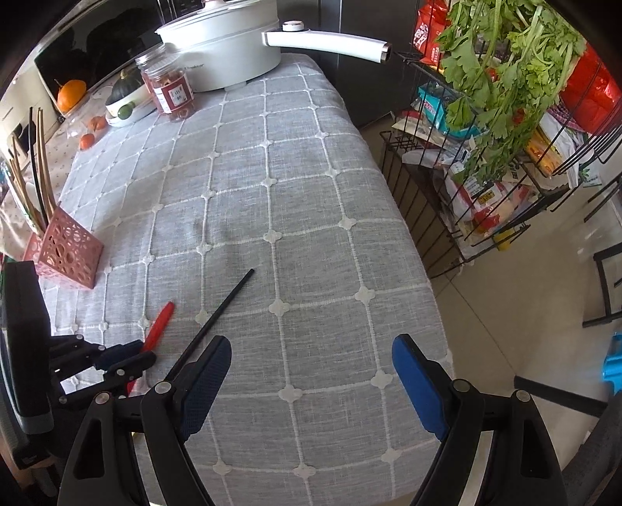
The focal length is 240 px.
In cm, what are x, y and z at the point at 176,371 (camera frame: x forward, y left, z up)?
(17.7, 12.3, -8.8)

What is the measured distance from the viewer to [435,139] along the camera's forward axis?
0.950 ft

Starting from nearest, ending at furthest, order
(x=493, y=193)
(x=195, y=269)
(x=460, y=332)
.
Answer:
1. (x=195, y=269)
2. (x=493, y=193)
3. (x=460, y=332)

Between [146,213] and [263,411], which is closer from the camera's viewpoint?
[263,411]

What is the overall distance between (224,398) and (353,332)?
0.120m

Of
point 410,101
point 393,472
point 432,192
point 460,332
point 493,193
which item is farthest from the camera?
point 410,101

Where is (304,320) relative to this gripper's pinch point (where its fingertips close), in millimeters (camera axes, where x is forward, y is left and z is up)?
(64, 8, -1)

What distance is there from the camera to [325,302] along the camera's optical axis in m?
0.198

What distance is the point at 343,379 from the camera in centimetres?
17.3

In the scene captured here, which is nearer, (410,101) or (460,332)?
(460,332)

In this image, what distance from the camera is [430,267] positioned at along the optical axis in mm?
466

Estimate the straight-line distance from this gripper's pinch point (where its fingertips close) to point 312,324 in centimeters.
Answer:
6.3

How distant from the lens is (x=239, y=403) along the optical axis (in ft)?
0.552

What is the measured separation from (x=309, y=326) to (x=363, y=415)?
0.281ft

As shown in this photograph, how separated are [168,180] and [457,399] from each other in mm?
354

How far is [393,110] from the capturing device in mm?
691

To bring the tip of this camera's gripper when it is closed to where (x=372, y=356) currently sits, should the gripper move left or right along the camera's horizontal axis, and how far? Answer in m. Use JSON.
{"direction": "right", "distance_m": 0.046}

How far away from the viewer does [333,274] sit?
206 mm

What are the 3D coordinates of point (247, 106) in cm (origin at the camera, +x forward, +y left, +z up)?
(30.4, 10.5, 26.9)

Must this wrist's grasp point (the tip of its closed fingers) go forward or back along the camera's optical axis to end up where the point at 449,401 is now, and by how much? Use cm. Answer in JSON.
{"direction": "back", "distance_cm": 6.2}

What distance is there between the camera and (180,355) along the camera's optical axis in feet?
0.611

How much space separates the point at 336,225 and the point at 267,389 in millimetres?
157

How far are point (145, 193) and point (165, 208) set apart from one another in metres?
0.057

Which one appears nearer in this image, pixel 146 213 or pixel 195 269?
pixel 195 269

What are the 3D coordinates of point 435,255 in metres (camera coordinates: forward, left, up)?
(0.422, -0.238, 0.035)

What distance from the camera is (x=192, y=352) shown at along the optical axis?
18.7 cm
